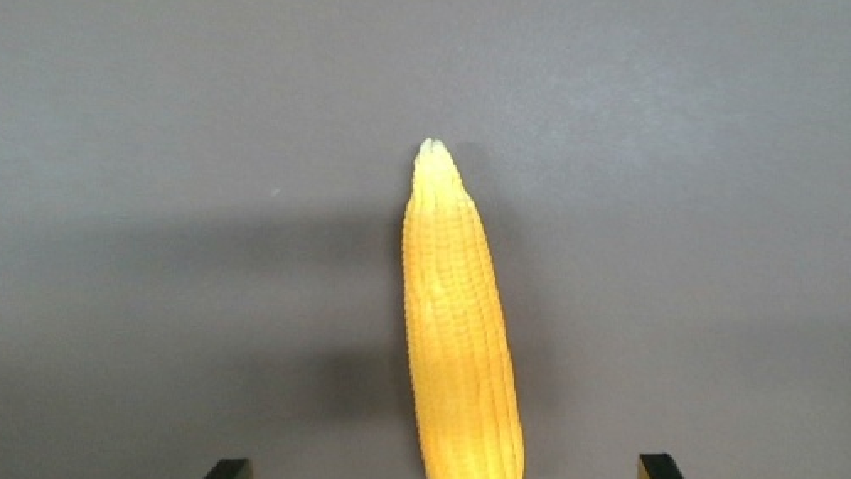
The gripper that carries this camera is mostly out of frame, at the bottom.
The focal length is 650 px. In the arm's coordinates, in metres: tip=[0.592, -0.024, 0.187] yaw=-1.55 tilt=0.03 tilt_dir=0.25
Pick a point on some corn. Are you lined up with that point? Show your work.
Corn: pixel (459, 338)
Where the gripper would land: (467, 334)
Gap right in the picture ~ -0.004 m
Gap up in the picture ~ -0.002 m
Picture right, in the arm's axes = (cos(yaw), sin(yaw)) = (cos(-1.55), sin(-1.55)) = (0.021, -1.000)
Picture up, in the arm's axes = (-sin(yaw), cos(yaw)) = (1.000, 0.021)
Move = gap right * picture right + gap up * picture up = -0.004 * (0.021, -1.000) + (-0.002) * (1.000, 0.021) = (-0.002, 0.004) m
Goal = tip + move = (0.592, -0.024) + (-0.002, 0.004) = (0.590, -0.020) m
Distance to move = sqrt((-0.002)**2 + 0.004**2) = 0.004 m
Lined up (within 0.02 m)? 0.004 < 0.02, so yes
